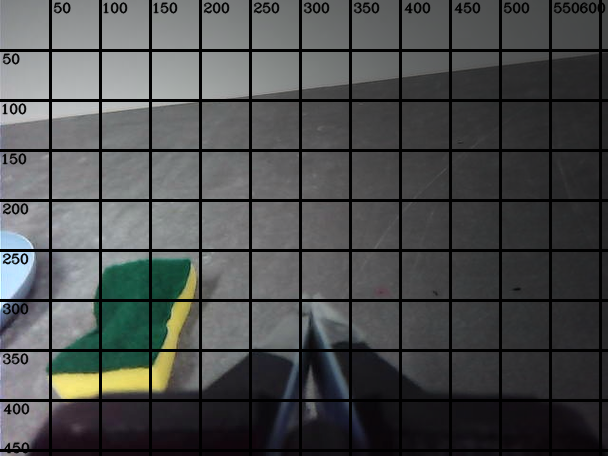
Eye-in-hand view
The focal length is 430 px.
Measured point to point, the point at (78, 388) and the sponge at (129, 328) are 1.7 inches apart.
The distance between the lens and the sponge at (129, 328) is 10.6 inches.
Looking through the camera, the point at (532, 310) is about 10.7 inches away.
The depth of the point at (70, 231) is 17.9 inches.
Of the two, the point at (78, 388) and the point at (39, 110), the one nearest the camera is the point at (78, 388).
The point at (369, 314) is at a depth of 11.5 inches.
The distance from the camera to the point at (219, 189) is 19.0 inches.
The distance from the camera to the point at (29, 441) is 9.8 inches.
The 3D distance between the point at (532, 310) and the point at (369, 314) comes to 4.0 inches.
